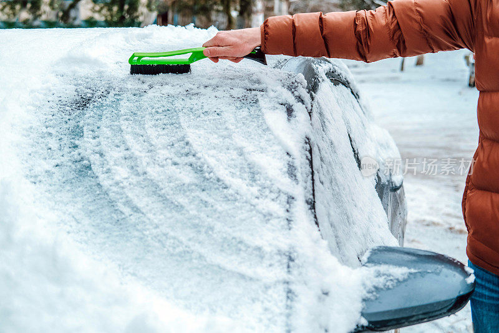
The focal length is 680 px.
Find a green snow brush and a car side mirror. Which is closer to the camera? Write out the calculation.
Green snow brush: pixel (174, 64), depth ≈ 201.0 cm
Car side mirror: pixel (416, 290), depth ≈ 164.9 cm
Depths: 164.9 < 201.0
Closer to the camera: car side mirror
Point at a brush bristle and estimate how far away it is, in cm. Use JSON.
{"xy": [159, 69], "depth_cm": 201.6}
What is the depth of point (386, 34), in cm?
207.3
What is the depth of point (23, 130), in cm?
187.5
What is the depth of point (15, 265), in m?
1.644
